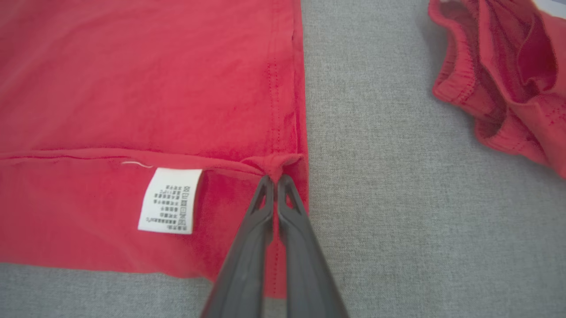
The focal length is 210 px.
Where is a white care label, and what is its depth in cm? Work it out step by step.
Pixel: (170, 200)
Endpoints: (164, 233), (174, 169)
Span in the image = sqrt((174 - 164)^2 + (233 - 169)^2) = 65 px
Actual span ≈ 3.3 cm
Distance from the camera = focal length * actual span / span in the image = 210 * 3.3 / 65 = 10.7 cm
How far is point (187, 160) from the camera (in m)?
0.12
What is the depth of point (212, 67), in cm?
15.2
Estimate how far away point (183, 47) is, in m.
0.16
